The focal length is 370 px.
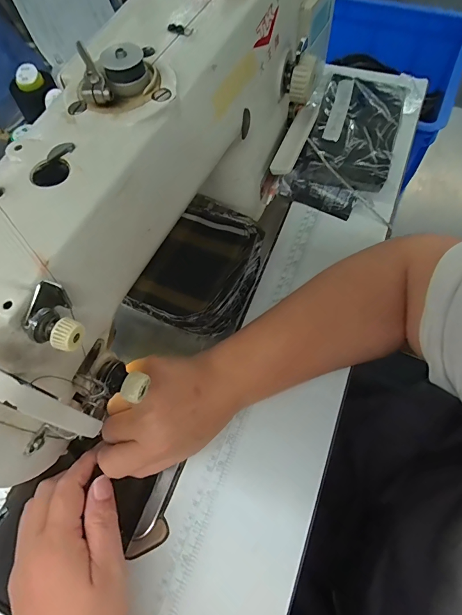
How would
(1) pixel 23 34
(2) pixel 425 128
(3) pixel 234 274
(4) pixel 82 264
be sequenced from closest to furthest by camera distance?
(4) pixel 82 264 → (3) pixel 234 274 → (1) pixel 23 34 → (2) pixel 425 128

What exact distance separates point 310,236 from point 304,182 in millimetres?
63

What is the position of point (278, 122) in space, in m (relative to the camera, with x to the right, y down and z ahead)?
(0.053, -0.207, 0.416)

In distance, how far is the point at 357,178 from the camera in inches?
15.93

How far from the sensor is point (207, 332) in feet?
1.230

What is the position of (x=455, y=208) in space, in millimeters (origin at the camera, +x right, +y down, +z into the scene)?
(458, -202, 758)

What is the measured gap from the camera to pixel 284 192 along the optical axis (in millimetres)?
451

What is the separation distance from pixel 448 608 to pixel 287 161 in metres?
0.388

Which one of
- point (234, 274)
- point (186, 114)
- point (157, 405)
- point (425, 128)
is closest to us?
point (186, 114)

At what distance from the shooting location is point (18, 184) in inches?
7.73

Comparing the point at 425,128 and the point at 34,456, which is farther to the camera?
the point at 425,128

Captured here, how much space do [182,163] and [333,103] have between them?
26.5 centimetres

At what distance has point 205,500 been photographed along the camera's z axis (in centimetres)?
32.1

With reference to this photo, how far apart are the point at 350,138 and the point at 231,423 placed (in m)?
0.324

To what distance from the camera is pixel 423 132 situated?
1.864 ft

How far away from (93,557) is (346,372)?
0.814ft

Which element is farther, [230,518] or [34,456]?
[230,518]

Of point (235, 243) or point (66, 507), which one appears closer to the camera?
point (66, 507)

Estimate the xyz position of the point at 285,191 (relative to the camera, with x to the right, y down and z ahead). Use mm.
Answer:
(65, -140, 449)

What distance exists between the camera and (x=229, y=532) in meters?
0.312

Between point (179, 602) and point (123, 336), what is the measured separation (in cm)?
23.5

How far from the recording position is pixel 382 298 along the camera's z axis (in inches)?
12.32

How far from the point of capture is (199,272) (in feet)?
1.188
